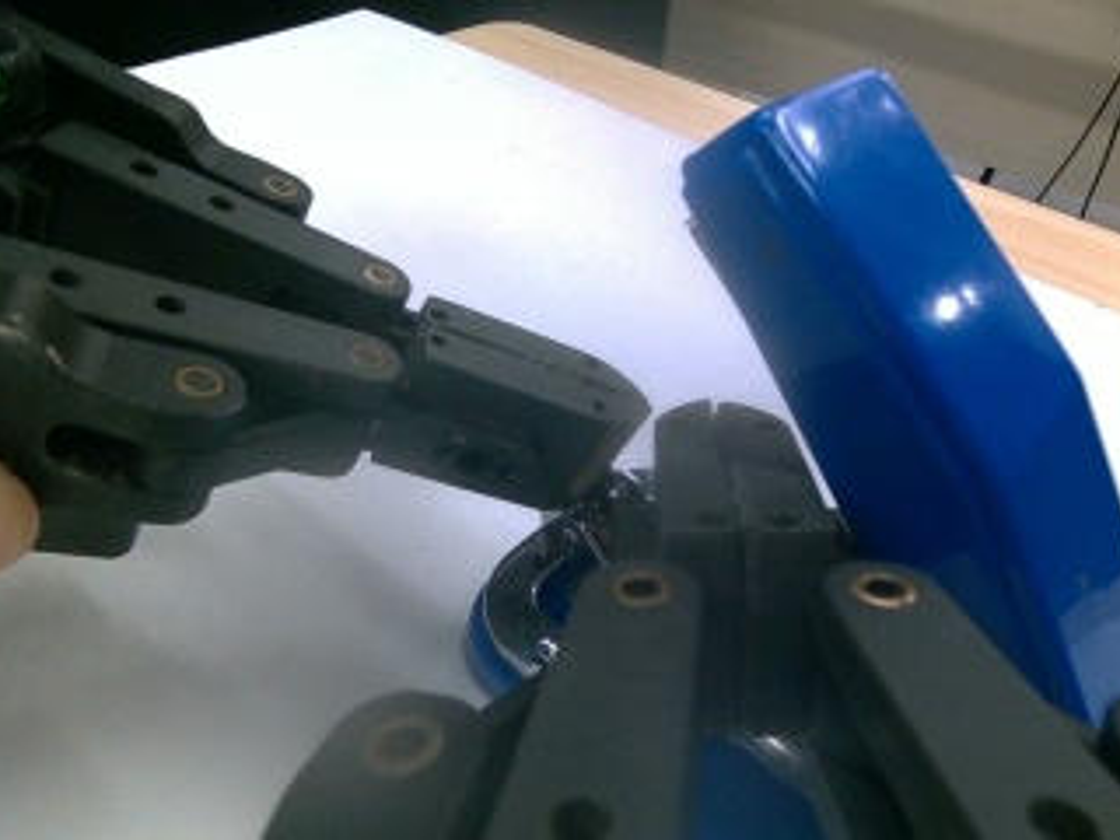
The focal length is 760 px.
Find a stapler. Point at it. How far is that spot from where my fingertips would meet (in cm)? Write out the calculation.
Where the fingertips would meet: pixel (706, 463), depth: about 11.2 cm
Stapler: pixel (922, 351), depth: about 6.8 cm
Ahead = object depth - fingertip depth = 6.8 - 11.2 = -4.4 cm
Right of the fingertips: about 1.6 cm
Down from the fingertips: about -1.3 cm
Distance = sqrt(ahead^2 + right^2 + down^2) = sqrt((-4.4)^2 + 1.6^2 + (-1.3)^2) = 4.9 cm
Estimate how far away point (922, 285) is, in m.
0.07
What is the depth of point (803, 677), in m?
0.08
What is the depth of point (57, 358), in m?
0.08
